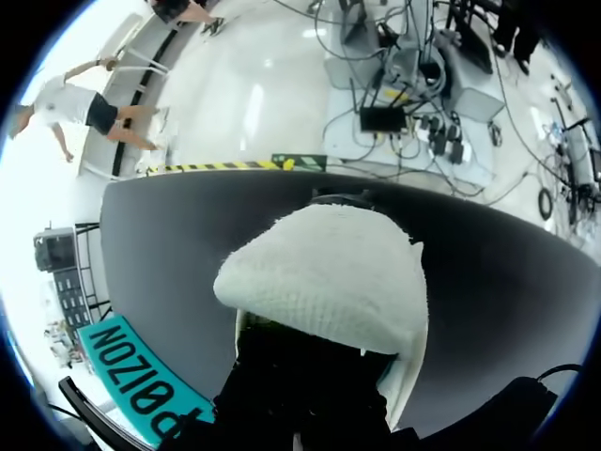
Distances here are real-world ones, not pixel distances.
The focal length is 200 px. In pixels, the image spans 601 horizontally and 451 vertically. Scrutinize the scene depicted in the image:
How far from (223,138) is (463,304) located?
1.328 meters

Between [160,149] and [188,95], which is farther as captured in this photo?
[160,149]

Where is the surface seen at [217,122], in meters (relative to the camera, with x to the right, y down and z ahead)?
(-0.568, -0.729, 1.112)

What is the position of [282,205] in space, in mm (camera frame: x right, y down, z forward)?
(-15, -20, 155)

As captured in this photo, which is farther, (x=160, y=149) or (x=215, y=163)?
(x=160, y=149)

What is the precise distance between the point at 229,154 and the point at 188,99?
35.34 inches

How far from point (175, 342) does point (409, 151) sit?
915 mm

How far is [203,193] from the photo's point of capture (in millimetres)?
183

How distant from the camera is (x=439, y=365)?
0.375 feet

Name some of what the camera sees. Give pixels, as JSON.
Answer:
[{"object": "black table", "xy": [489, 282]}, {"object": "shoe", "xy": [325, 277]}]

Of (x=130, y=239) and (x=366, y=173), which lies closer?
(x=130, y=239)

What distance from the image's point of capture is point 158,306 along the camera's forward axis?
232mm

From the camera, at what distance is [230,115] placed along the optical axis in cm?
107.2

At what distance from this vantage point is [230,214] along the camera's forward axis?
0.172 meters

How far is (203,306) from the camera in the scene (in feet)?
0.633

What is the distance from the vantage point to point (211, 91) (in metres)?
1.139

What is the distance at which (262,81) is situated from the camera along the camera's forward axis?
988mm

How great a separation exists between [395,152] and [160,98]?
2.367m
